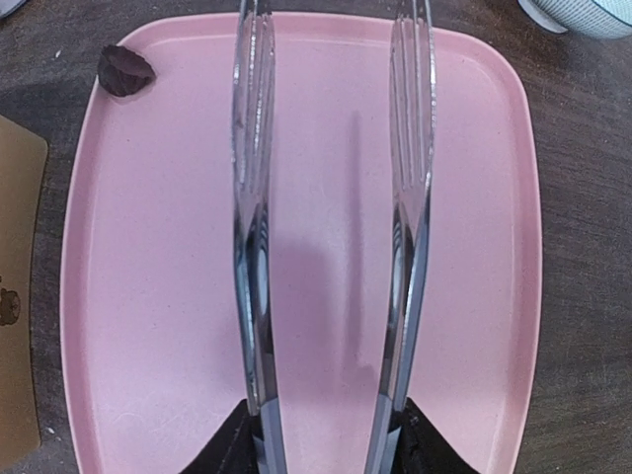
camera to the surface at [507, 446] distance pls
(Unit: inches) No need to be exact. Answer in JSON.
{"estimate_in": 5}
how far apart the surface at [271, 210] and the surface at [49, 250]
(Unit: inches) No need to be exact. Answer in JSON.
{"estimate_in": 5}
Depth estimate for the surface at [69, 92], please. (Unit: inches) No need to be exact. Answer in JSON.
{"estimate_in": 6}
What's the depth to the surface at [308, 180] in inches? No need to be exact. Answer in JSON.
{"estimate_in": 6}
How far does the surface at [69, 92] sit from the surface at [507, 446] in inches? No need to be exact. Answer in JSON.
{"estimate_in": 12}
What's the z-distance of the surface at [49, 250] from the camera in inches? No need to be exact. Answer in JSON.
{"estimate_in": 5}
